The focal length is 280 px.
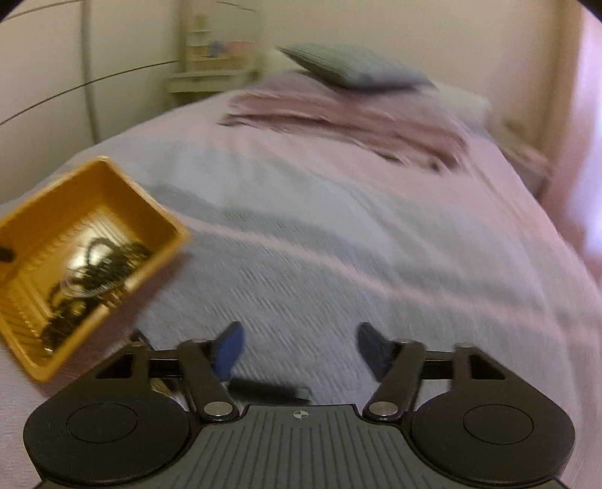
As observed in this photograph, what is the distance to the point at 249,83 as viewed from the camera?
164.4 centimetres

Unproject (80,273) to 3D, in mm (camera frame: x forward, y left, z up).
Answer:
(285, 286, -18)

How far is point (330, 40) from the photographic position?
56.55 inches

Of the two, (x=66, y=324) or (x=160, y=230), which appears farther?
(x=160, y=230)

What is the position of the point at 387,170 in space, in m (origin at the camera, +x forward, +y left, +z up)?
(0.639, -0.215, 0.218)

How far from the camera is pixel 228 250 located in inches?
14.13

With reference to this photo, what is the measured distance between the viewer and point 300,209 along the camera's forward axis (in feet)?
1.42

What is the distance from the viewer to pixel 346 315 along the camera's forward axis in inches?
11.71

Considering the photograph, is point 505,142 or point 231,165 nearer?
point 231,165

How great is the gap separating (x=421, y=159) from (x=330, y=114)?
288mm

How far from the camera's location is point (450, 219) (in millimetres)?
469

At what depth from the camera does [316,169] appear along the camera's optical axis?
0.59m

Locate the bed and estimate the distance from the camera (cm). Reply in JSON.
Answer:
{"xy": [338, 245], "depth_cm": 38.0}

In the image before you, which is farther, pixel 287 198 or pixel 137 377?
pixel 287 198

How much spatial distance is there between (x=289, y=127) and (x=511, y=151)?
1.42 metres

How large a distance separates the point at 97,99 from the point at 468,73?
2.40 meters

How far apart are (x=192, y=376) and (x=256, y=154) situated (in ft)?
2.06

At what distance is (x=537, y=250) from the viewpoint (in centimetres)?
43.4
